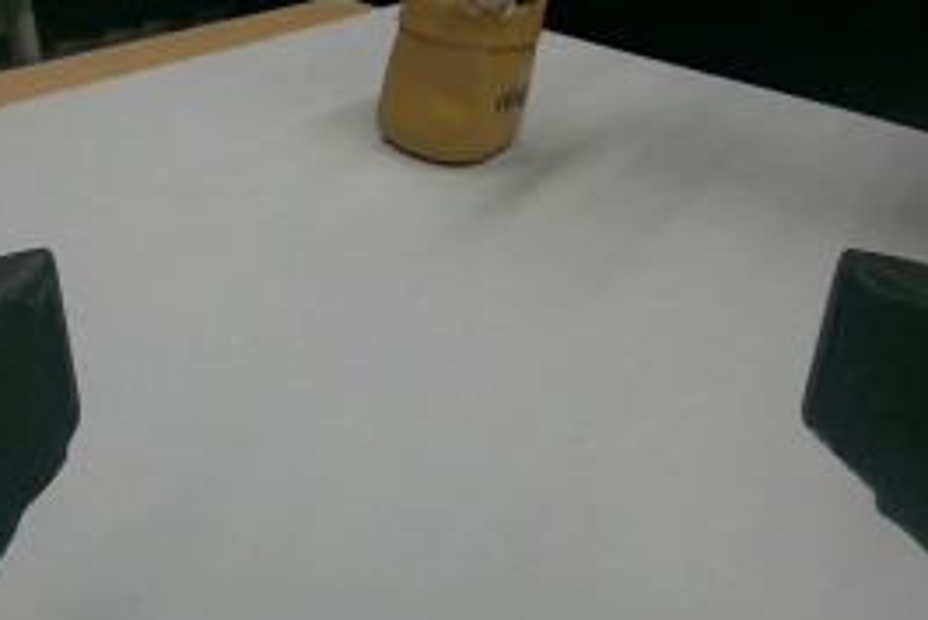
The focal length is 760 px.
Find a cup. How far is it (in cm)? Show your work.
Position in the image: (453, 89)
Edge pixels: (438, 162), (471, 15)
Size in the image = √((471 - 438)² + (162 - 15)²) = 151 px
Actual size ≈ 7.1 cm
Depth = focal length × actual size / size in the image = 760 × 7.1 / 151 = 35.7 cm
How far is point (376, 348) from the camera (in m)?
0.266
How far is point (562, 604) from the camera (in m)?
0.190
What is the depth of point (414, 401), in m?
0.246
